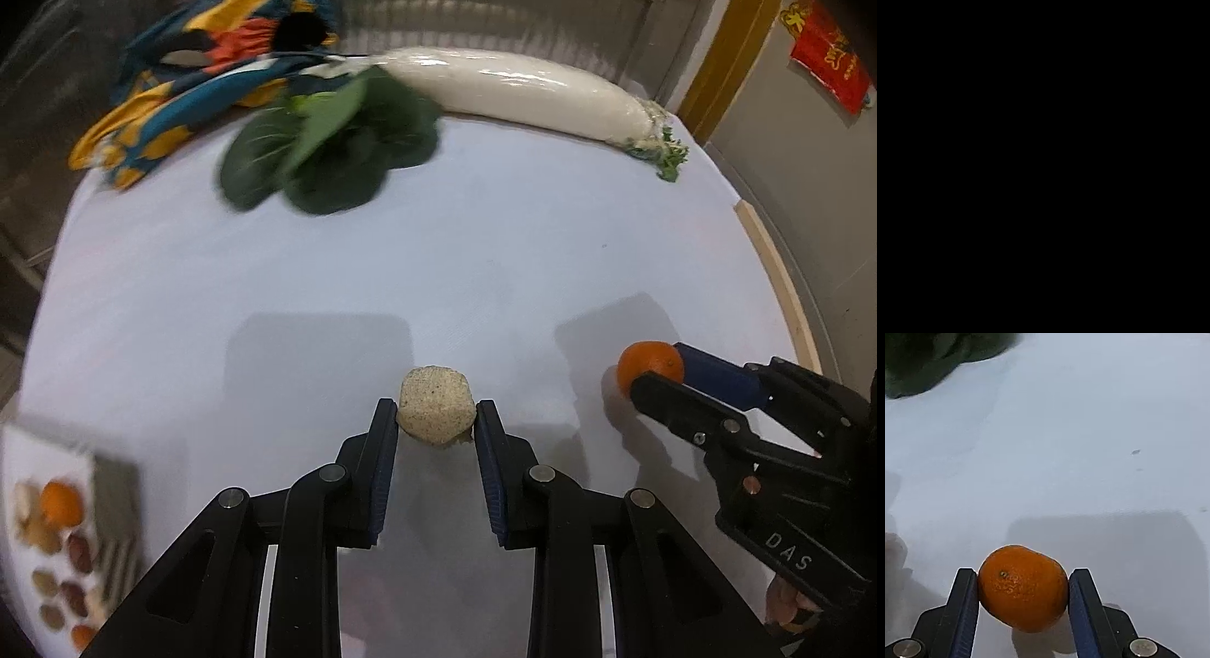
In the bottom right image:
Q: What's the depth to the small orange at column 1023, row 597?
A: About 11 centimetres.
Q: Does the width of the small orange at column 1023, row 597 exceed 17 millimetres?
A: Yep.
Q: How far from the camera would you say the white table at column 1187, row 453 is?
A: About 18 centimetres.
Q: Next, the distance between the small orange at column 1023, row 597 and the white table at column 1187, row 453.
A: About 12 centimetres.
